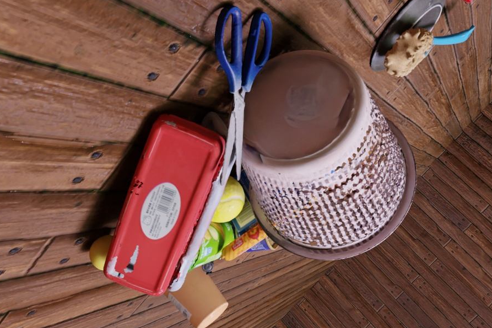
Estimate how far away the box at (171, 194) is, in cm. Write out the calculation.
Endpoints: (197, 123), (134, 289)
Real span ≈ 19.4 cm
Apparent span = √((197 - 134)² + (289 - 123)²) = 178 px
Focal length ≈ 510 px
Distance = focal length × real span / apparent span = 510 × 19.4 / 178 = 55.6 cm
